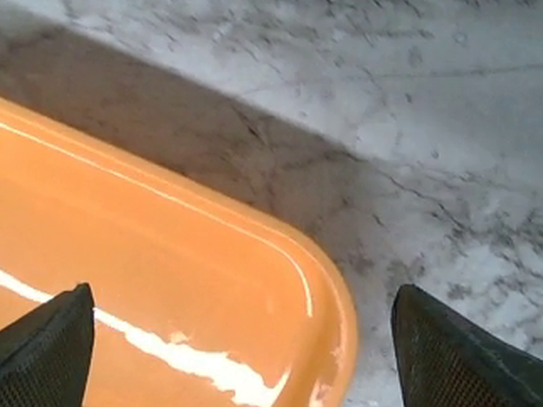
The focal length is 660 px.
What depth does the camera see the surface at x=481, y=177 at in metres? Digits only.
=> 0.309
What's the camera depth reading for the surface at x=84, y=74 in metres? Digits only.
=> 0.319
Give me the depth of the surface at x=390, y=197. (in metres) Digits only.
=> 0.313
